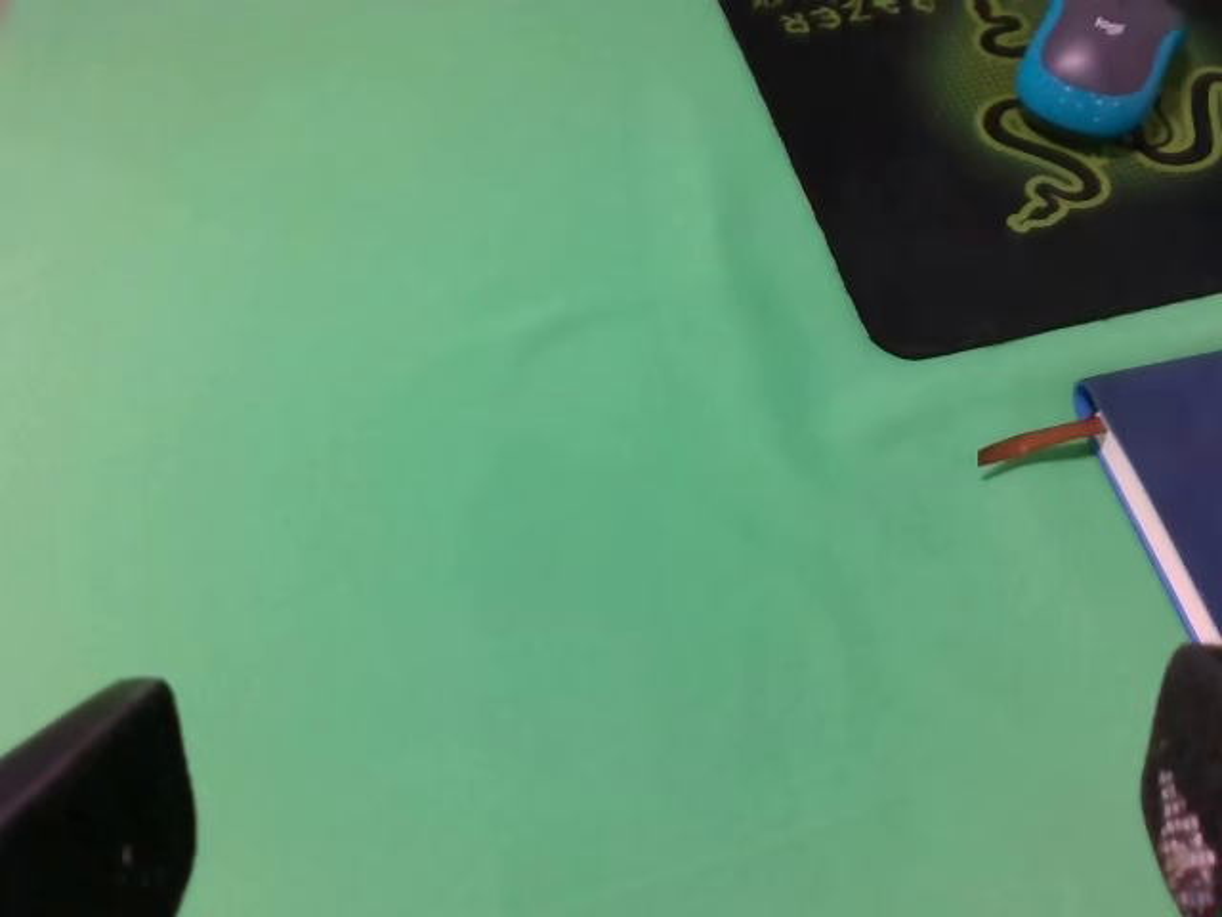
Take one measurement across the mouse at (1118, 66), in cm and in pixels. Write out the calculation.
Real size ≈ 5.4 cm
Edges: (1038, 31), (1162, 86)
Apparent size = √((1162 - 1038)² + (86 - 31)²) = 136 px
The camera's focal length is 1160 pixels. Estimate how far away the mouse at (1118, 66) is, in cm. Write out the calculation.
Depth = focal length · real size / apparent size = 1160 · 5.4 / 136 = 46.1 cm
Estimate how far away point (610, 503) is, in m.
0.403
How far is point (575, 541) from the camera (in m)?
0.395
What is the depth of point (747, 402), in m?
0.425
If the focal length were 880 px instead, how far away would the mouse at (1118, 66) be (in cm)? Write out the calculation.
Depth = focal length · real size / apparent size = 880 · 5.4 / 136 = 34.9 cm
